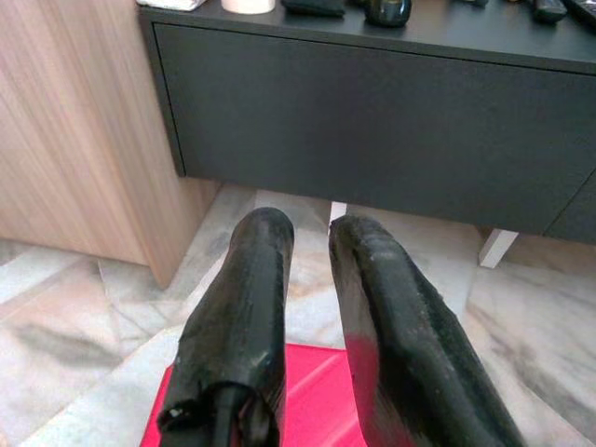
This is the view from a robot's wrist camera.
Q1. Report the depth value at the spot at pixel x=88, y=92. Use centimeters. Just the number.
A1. 53.4

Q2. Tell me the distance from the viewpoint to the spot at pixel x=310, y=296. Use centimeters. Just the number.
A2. 88.2

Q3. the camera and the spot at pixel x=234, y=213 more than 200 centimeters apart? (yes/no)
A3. No.

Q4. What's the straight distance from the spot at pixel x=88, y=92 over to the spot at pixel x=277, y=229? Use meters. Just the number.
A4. 0.570

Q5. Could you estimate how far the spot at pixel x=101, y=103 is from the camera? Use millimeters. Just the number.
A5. 562

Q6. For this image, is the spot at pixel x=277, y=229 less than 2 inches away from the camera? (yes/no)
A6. No.

